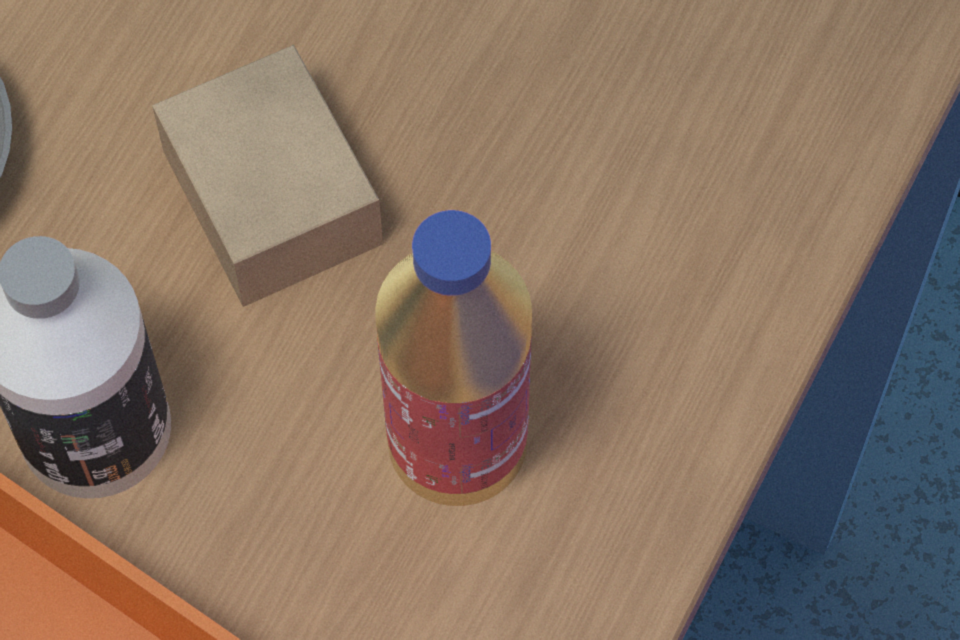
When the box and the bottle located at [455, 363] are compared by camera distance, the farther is the box.
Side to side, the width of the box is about 0.077 meters.
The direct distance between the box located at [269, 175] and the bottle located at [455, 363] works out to 0.190 meters.
